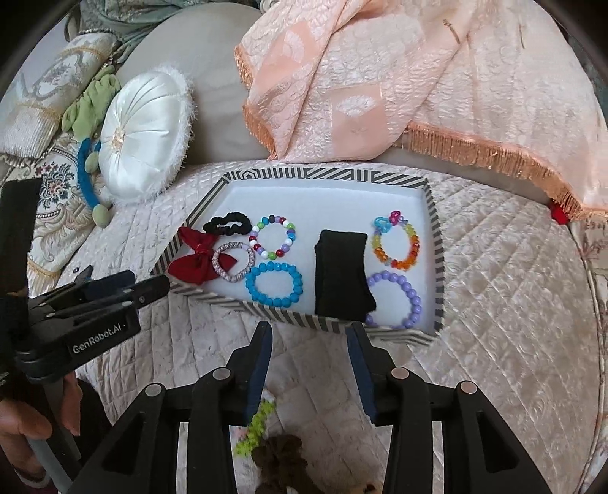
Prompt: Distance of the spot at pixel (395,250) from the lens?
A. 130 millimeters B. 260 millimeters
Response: B

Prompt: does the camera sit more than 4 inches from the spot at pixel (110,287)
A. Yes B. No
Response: A

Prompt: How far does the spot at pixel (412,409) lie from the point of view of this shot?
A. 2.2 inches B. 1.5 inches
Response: A

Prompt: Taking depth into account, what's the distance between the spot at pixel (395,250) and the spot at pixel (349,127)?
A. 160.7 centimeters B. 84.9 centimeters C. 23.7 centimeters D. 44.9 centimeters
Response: C

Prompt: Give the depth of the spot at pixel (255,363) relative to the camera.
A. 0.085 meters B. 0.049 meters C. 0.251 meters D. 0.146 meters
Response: A

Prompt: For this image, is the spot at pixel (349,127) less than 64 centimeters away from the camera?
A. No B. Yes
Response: B

